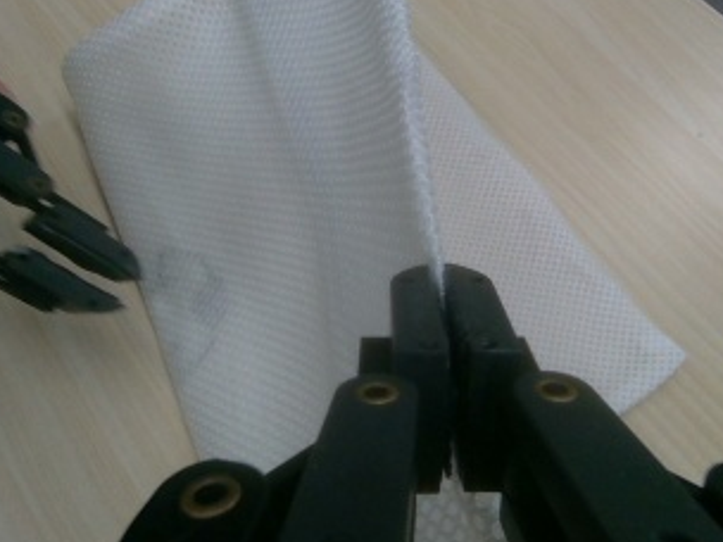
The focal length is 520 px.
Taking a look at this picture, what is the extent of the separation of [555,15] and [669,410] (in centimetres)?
24.9

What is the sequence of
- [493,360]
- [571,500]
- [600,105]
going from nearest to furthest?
[571,500] < [493,360] < [600,105]

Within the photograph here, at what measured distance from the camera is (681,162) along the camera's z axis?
0.938ft

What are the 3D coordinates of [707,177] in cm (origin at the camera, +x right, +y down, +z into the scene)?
(19.8, -5.4, 28.3)

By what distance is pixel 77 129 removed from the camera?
27.7 centimetres

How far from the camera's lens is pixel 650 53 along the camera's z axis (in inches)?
12.46

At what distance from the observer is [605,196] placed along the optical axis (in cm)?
27.4

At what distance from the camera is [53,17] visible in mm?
306

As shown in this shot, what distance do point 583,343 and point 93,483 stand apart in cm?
22.0

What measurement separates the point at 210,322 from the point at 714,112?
1.028 ft

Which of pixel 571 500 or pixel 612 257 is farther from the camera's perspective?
pixel 612 257

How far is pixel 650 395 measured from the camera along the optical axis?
236 mm

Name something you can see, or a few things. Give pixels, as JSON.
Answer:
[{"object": "cloth", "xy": [279, 167]}]

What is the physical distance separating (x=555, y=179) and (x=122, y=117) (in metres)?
0.227

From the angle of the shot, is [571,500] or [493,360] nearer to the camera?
[571,500]

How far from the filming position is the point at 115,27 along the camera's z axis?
266mm

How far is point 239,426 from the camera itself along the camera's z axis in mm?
219

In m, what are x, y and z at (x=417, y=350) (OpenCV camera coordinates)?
(0.009, 0.012, 0.080)
